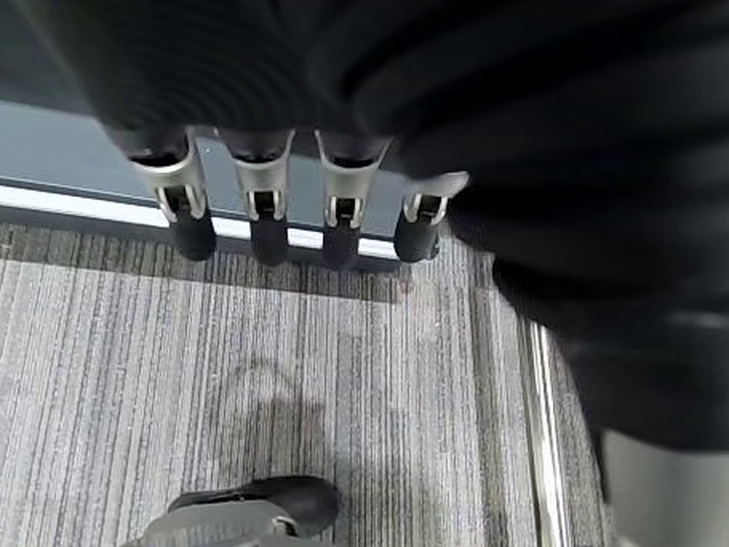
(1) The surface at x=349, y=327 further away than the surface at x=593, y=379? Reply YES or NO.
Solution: YES.
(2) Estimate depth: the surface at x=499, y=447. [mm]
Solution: 614 mm.
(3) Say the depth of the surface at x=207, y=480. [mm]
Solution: 523 mm.
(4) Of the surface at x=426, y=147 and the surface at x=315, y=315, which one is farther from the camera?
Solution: The surface at x=315, y=315.
